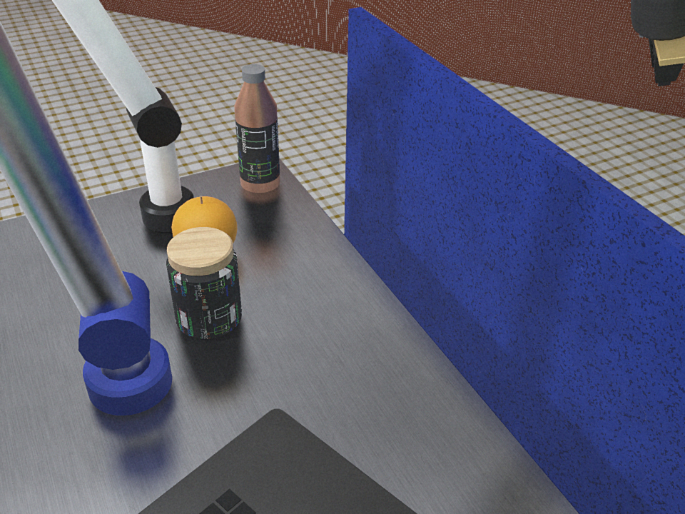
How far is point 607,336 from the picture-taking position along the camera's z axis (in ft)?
2.525

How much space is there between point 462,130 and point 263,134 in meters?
0.272

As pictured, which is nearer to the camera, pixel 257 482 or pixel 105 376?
pixel 257 482

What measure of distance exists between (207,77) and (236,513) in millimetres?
2730

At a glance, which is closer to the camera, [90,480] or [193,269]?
[90,480]

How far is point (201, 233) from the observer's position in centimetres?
81.5

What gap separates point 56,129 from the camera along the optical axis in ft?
9.201

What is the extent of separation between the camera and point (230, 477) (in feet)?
2.252

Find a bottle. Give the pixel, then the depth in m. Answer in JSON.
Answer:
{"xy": [257, 133], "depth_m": 1.008}

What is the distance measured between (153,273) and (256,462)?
323mm

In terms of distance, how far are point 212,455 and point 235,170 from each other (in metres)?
0.514

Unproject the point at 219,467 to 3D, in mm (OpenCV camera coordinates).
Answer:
(-113, 193, 694)

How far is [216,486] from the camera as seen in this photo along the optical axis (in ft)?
2.226

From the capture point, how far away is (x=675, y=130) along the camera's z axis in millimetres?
2866

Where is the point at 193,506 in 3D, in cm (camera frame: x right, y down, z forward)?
(-13.1, 21.8, 66.2)

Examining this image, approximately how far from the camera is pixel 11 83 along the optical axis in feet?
1.801

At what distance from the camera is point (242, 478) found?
68.5 cm
